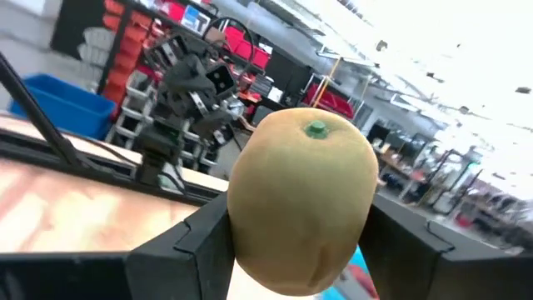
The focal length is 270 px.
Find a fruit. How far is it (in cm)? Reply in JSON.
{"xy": [304, 173], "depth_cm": 7.0}
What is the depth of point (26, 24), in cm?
355.4
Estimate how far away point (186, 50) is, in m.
0.392
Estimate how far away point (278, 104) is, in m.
2.368
